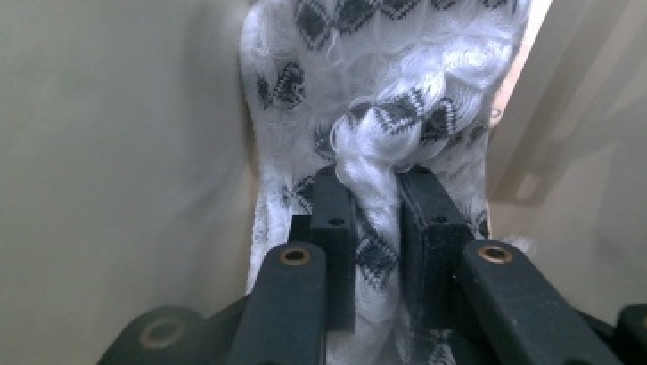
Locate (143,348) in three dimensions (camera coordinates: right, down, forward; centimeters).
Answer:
(-2.5, 2.3, 5.6)

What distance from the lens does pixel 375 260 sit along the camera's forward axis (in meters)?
0.084

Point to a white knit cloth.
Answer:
(387,93)

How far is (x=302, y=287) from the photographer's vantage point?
63 mm

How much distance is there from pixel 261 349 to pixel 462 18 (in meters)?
0.081

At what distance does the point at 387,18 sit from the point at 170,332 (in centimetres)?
7.8

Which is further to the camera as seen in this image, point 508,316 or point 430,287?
point 430,287

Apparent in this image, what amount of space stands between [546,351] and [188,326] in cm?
5.0

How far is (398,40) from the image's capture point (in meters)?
0.091

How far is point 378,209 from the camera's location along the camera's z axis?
3.38 inches

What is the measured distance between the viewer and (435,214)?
0.077m

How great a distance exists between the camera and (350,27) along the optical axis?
92mm

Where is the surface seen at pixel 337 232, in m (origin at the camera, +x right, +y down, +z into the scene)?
(0.003, 0.010, 0.076)

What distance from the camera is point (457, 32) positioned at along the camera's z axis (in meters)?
0.089

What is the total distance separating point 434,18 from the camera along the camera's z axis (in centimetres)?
8.8

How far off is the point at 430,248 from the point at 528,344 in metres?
0.027
